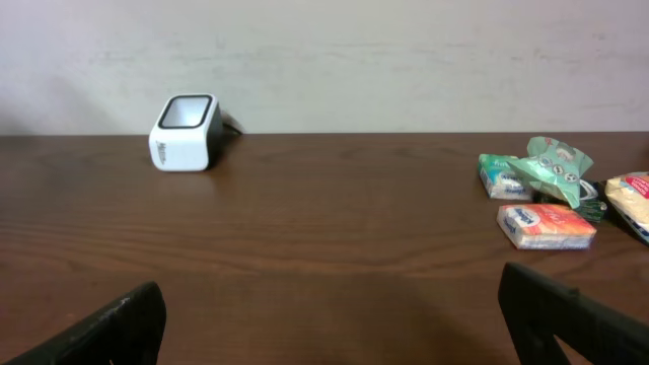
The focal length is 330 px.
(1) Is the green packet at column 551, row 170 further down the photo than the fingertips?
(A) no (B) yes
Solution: A
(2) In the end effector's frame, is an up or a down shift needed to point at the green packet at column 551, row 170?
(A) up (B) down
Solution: B
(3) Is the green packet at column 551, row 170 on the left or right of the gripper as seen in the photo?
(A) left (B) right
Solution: B
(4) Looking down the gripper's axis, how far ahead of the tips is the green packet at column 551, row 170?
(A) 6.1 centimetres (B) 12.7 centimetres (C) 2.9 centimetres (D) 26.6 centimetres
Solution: D
